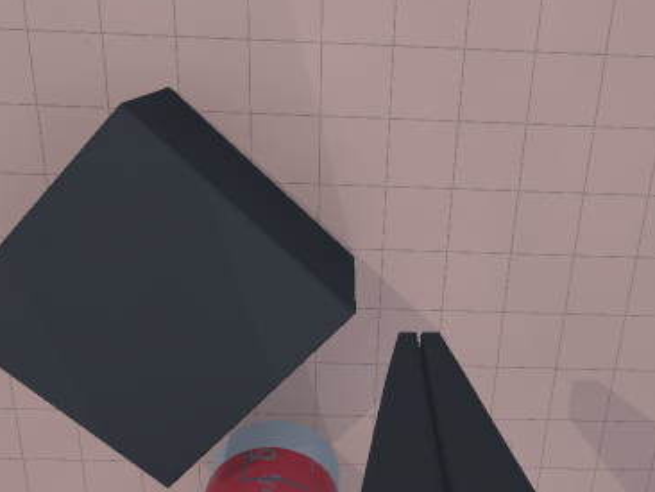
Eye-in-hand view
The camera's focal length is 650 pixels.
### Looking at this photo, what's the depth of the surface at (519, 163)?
About 18.9 centimetres.

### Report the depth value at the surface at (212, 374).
About 16.5 centimetres.

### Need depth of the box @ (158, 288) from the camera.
About 15.8 centimetres.

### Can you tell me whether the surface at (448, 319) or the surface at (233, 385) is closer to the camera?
The surface at (233, 385).

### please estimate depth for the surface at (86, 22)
About 18.1 centimetres.

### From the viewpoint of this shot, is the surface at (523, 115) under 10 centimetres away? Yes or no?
No.

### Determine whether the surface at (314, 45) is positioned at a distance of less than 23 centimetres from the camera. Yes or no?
Yes.

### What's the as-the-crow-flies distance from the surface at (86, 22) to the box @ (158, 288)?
About 7.8 centimetres.

